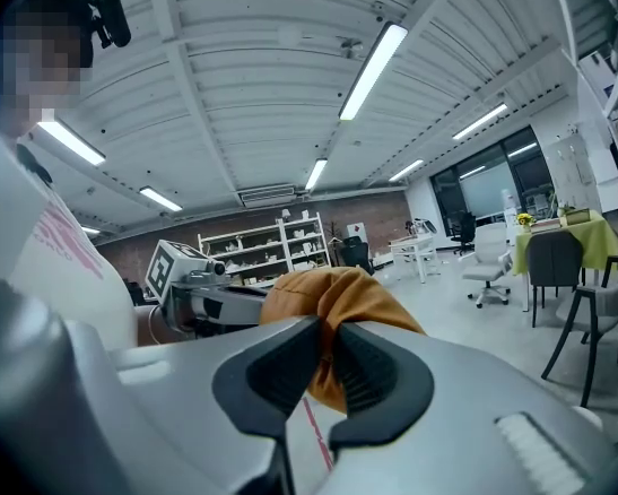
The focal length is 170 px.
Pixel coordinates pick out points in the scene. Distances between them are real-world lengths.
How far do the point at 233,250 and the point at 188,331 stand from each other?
14.104 ft

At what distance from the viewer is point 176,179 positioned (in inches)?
106.92

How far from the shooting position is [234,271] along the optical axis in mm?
4025

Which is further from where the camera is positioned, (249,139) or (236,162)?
(236,162)

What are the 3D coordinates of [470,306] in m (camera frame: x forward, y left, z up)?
(1.436, -1.828, -0.742)

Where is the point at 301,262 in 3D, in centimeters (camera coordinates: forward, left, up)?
(445.1, 20.9, -39.8)

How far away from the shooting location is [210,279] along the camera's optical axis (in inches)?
8.68

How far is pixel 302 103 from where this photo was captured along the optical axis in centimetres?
174.7

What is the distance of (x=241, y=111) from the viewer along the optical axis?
5.518ft

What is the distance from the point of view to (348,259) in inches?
119.25

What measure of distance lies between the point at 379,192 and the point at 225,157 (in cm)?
430.2

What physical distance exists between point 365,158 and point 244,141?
270.3 centimetres

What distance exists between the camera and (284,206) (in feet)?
15.574

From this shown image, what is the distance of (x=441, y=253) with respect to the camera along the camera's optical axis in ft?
13.804

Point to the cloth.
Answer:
(331,312)

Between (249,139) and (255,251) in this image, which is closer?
(249,139)

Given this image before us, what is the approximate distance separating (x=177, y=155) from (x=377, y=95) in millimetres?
3080

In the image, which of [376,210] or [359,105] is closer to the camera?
[359,105]
